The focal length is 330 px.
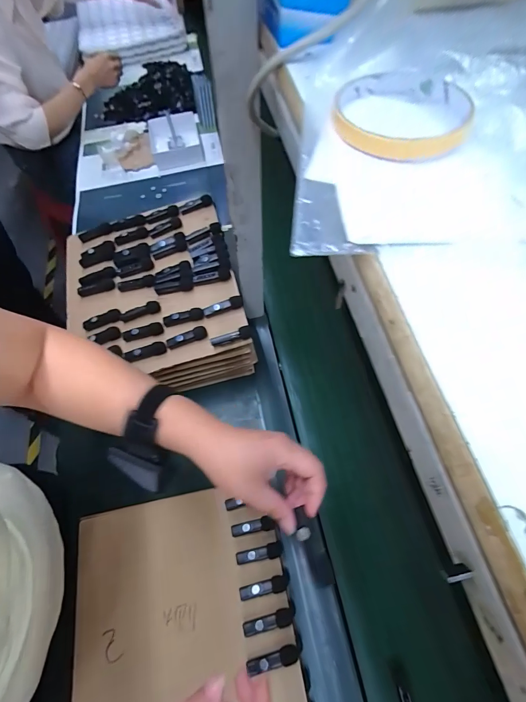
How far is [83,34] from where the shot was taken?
1.265 meters

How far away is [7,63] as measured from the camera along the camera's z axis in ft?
2.806

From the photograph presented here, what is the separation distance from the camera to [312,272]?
0.603 m

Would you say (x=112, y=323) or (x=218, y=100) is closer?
(x=218, y=100)

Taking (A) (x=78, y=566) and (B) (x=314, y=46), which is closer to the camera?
(B) (x=314, y=46)

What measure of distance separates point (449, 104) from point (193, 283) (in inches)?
16.78

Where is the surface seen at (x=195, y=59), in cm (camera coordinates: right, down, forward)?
(-22.4, -97.0, 111.4)

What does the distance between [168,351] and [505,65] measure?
474 mm

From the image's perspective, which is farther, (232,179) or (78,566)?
(78,566)

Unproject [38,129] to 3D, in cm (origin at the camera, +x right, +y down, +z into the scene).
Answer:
(-61.5, -60.5, 91.4)

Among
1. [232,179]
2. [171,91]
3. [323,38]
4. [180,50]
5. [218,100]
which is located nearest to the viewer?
[323,38]

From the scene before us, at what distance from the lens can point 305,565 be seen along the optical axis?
48.9 centimetres

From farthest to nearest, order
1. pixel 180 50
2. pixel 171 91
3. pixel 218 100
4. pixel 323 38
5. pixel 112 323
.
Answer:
pixel 180 50, pixel 171 91, pixel 112 323, pixel 218 100, pixel 323 38

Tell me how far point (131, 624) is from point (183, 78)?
1.335 m

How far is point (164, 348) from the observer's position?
527 mm

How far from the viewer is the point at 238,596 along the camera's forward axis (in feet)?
1.481

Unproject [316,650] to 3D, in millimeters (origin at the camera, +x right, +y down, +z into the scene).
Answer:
(71, 399, 445)

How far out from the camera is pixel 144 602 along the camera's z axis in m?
0.464

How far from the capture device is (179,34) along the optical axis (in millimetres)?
1128

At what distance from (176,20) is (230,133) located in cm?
120.2

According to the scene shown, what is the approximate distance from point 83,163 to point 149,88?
308mm

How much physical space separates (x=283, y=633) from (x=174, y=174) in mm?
986

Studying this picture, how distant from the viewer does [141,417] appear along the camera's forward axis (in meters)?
0.329
